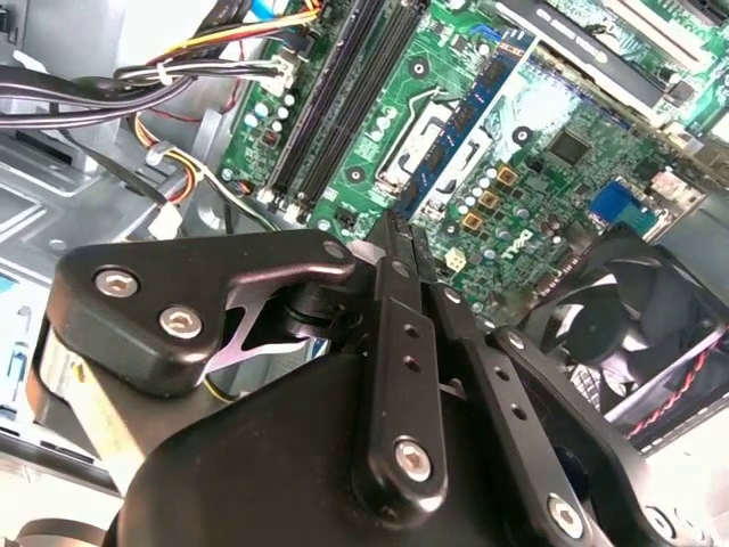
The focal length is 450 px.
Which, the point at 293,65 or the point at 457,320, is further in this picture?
the point at 293,65

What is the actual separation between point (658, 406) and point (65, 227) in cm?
27.0

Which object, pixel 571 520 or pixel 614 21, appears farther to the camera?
pixel 614 21

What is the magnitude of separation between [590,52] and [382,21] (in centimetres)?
11.1

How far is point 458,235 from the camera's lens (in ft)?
1.029

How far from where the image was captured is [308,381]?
0.263 feet

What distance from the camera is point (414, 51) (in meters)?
0.254

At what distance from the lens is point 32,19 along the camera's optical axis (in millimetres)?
275

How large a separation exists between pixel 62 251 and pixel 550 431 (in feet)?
0.652

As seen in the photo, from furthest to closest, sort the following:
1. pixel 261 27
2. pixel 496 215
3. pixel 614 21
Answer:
1. pixel 496 215
2. pixel 614 21
3. pixel 261 27

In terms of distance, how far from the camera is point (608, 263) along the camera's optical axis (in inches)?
9.66

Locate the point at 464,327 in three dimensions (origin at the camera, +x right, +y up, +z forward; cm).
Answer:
(2.6, -1.5, 11.6)

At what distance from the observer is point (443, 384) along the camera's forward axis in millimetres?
103

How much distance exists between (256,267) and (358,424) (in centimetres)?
4.2

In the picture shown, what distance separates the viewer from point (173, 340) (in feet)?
0.234

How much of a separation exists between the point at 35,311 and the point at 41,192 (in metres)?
0.065

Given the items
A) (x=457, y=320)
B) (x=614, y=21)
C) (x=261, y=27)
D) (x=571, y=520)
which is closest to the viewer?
(x=571, y=520)

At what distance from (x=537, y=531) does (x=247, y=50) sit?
27.2 cm

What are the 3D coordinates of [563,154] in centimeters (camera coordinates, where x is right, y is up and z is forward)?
(12.4, 7.2, 27.8)

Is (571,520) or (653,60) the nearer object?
(571,520)

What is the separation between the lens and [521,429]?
0.266ft

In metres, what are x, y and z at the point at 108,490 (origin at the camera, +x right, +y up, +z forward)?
(-0.131, -0.114, 0.230)

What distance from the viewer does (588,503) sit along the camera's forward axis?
90 mm
